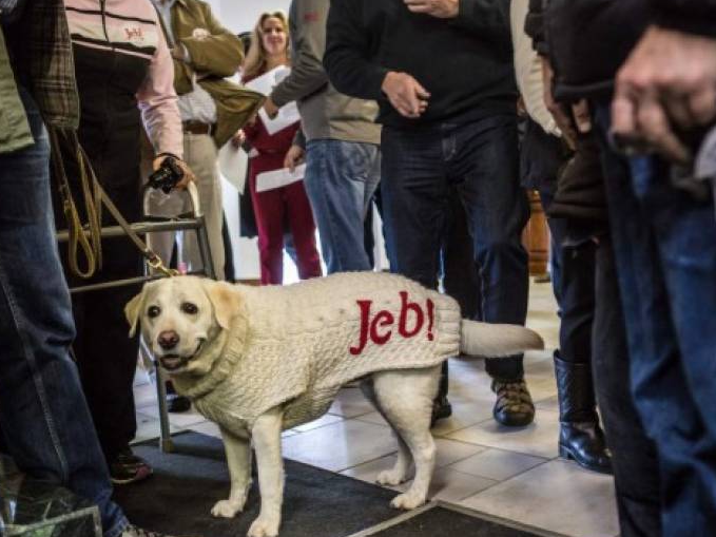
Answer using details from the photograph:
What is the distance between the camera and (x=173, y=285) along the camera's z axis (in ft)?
6.19

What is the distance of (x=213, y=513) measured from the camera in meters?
2.06

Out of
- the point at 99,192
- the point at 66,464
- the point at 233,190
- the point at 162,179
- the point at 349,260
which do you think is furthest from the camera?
the point at 233,190

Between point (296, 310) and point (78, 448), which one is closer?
point (78, 448)

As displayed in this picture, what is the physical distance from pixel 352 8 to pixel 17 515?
1.79 m

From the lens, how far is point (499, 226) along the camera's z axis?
241 centimetres

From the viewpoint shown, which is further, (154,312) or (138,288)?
(138,288)

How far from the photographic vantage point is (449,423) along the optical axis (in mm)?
2748

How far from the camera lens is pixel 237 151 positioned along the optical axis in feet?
13.7

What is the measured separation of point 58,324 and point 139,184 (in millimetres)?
1006

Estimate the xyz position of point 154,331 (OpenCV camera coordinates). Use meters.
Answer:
(-0.46, 0.14, 1.86)

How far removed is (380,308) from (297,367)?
26 centimetres

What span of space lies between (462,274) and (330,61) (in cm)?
116

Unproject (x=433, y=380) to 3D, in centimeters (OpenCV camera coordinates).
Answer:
(19, 28, 208)

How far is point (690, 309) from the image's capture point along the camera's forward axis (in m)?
0.76

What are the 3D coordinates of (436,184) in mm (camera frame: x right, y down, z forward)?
(235, -254, 2498)

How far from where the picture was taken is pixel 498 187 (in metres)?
2.40

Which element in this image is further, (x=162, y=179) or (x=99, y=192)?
(x=162, y=179)

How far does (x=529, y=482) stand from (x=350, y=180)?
5.04 ft

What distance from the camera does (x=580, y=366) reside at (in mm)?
2180

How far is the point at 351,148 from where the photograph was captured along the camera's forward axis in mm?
3286

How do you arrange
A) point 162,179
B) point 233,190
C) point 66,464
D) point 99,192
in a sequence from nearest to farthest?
point 66,464 → point 99,192 → point 162,179 → point 233,190

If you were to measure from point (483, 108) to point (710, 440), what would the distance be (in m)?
1.76
